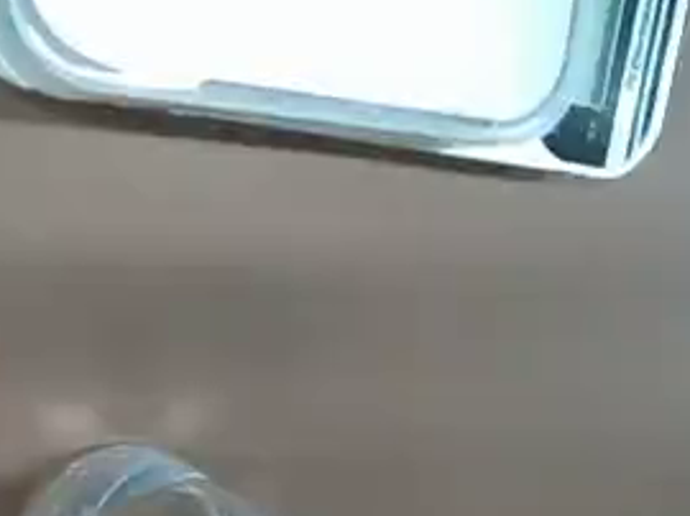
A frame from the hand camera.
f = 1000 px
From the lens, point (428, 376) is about 29.3 cm away.
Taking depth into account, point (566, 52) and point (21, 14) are 13.6 cm apart.
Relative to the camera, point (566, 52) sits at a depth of 26.1 cm.
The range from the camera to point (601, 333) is 33.1 cm.
